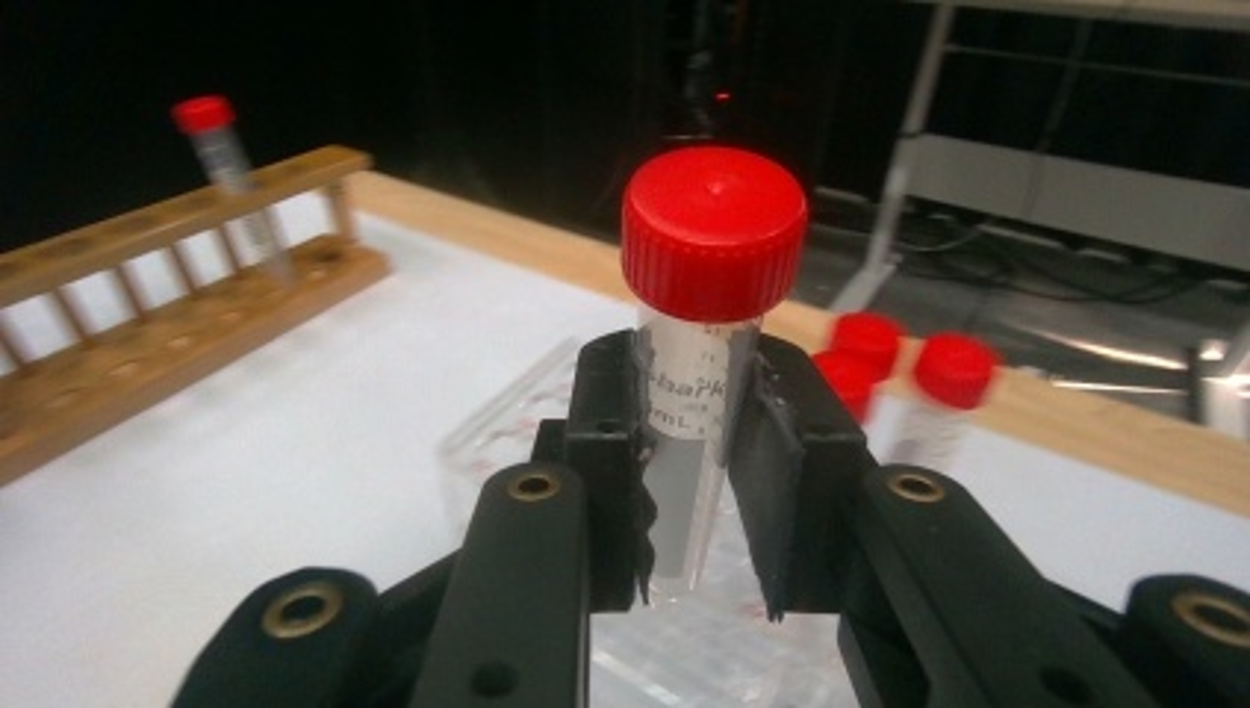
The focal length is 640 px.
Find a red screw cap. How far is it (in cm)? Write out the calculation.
Position in the image: (865, 334)
Endpoints: (839, 321), (894, 355)
Size in pixels = sqrt((894 - 839)^2 + (355 - 321)^2) = 65 px
Real size: about 1.8 cm
Distance from the camera = focal length * real size / size in pixels = 640 * 1.8 / 65 = 17.7 cm
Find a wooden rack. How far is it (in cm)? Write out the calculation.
Position in the image: (75, 390)
Endpoints: (127, 214), (211, 370)
Size in pixels = sqrt((211 - 127)^2 + (370 - 214)^2) = 177 px
Real size: about 8.9 cm
Distance from the camera = focal length * real size / size in pixels = 640 * 8.9 / 177 = 32.2 cm
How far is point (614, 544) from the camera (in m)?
0.08
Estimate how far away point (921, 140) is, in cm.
147.8
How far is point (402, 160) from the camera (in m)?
1.58
